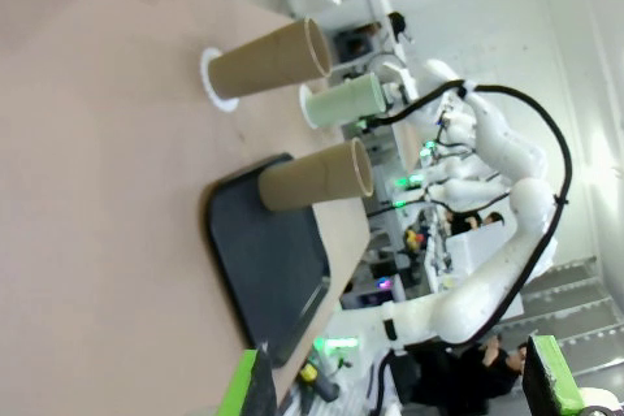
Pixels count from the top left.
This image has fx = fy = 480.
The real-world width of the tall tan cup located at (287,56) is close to 0.07 m.
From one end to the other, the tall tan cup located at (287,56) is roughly 0.17 m.
